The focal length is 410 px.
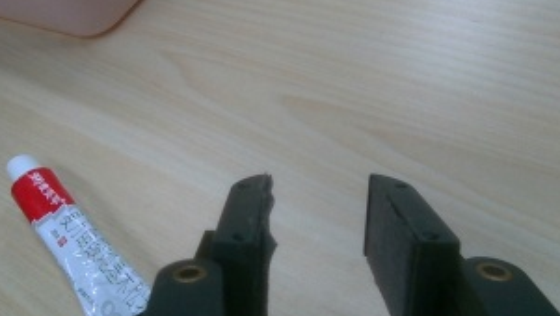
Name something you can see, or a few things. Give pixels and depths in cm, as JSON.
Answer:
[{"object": "tube", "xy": [77, 240], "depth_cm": 15.7}]

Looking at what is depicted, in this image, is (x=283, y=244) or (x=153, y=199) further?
(x=153, y=199)

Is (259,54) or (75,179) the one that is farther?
(259,54)

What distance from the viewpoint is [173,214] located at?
0.576 ft

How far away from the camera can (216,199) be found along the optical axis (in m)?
0.18

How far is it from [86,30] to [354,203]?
197mm

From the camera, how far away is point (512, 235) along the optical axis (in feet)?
0.48

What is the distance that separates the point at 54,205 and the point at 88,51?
12.1 cm

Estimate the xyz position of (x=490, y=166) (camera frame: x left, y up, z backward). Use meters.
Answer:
(-0.086, -0.003, -0.164)

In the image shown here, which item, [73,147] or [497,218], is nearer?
[497,218]

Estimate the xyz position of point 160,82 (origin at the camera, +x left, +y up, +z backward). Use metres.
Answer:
(0.065, 0.041, -0.223)

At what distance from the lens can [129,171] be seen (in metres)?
0.19

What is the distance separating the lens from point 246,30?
0.23 m

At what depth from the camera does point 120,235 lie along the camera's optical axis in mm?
175

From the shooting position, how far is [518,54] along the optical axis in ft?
0.64

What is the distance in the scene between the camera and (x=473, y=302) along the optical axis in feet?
0.20

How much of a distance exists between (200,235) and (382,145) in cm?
8.8

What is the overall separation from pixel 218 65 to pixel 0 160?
0.410 feet
